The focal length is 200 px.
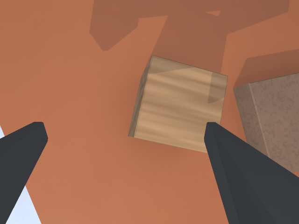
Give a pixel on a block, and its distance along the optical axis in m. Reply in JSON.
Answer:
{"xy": [177, 103], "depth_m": 0.121}

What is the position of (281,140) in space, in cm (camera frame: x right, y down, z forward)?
(10.5, 2.3, 16.2)

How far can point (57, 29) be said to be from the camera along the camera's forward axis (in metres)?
0.164

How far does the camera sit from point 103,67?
16.7 cm

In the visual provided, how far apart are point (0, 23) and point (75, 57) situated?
61 mm

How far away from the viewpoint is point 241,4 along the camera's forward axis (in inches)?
7.77

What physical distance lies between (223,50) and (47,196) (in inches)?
7.57

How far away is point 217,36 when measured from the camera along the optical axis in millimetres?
189

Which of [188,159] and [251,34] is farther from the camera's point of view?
[251,34]

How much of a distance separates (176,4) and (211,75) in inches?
3.78

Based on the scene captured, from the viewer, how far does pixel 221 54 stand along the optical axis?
188mm

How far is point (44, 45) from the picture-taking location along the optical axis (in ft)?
0.527

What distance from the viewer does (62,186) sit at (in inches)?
5.98

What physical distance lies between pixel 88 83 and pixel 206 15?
0.413 ft

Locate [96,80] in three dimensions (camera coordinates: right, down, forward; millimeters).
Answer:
(-43, -26, 165)

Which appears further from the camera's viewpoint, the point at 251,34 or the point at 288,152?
the point at 251,34

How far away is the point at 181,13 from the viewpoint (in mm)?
185

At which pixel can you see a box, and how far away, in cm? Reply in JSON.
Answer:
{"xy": [271, 117], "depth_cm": 16.3}
